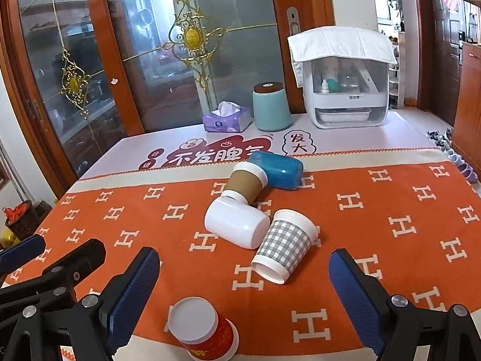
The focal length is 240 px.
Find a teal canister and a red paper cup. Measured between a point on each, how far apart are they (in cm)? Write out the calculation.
Teal canister: at (271, 108), depth: about 68.9 cm
Red paper cup: at (204, 330), depth: about 21.2 cm
Difference in the image plane: about 40.6 cm
Depth difference = 68.9 - 21.2 = 47.7 cm
Distance = sqrt(difference in the image plane^2 + depth difference^2) = sqrt(40.6^2 + 47.7^2) = 62.6 cm
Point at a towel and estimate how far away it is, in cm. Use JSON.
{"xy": [343, 45], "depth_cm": 52.3}
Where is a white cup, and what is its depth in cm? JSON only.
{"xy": [235, 219], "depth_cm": 37.5}
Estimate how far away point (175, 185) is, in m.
0.578
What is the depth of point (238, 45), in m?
0.747
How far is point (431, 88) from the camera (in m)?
2.398
